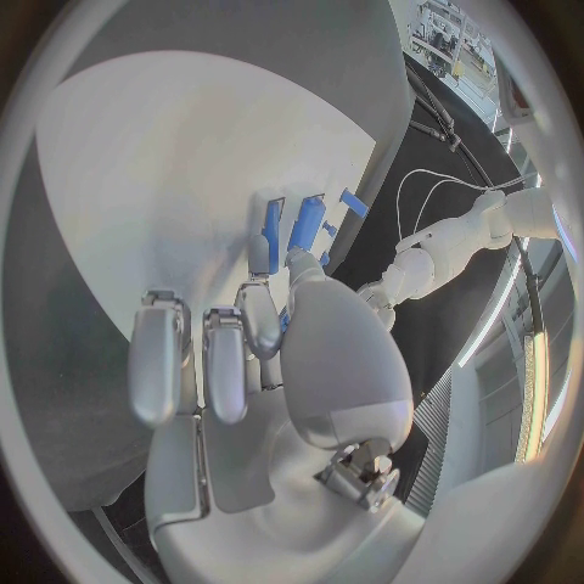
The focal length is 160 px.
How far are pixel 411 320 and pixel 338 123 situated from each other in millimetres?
1001

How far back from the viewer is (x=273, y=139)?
0.093 m

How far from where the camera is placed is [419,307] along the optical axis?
0.758 meters

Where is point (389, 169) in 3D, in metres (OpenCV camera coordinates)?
(0.409, -0.384, 0.503)

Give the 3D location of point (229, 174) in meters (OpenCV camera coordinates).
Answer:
(-0.034, -0.056, 0.085)

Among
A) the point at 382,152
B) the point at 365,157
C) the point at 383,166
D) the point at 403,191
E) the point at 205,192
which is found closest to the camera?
the point at 205,192

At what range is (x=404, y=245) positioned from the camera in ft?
0.986

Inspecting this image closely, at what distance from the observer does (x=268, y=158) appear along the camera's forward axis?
3.93 inches

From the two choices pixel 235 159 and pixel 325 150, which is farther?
pixel 325 150

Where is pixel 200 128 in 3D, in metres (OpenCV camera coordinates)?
(-0.040, -0.061, 0.057)

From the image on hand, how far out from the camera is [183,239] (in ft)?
0.278

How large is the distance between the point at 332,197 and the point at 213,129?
19.2 cm

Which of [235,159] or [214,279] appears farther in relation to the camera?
[214,279]

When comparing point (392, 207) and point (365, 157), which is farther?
point (392, 207)

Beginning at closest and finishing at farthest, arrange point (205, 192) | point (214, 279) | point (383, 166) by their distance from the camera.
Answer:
point (205, 192), point (214, 279), point (383, 166)

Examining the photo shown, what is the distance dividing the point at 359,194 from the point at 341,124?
0.225 m

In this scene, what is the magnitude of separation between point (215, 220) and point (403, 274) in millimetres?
331

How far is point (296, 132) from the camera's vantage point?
10.2 cm

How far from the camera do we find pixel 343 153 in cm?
17.1

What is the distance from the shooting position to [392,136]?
0.300 meters

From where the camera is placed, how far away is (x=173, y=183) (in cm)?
6.2

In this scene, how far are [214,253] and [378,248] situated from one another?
2.444 ft

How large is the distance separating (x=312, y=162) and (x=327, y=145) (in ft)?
0.089
